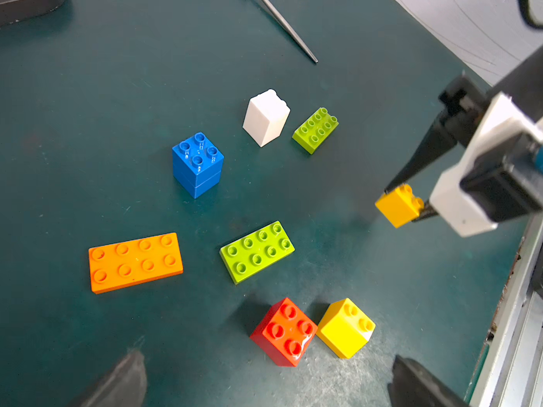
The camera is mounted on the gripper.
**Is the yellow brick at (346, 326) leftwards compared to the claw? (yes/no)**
No

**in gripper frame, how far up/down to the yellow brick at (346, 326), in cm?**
7.1 cm down

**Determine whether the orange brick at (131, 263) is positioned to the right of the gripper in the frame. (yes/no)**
No

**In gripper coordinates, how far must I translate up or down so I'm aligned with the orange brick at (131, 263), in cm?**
2.5 cm down

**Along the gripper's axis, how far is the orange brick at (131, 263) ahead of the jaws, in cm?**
10.4 cm

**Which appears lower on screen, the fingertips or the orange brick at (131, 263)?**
The fingertips

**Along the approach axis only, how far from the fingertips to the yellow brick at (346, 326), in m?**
0.089 m

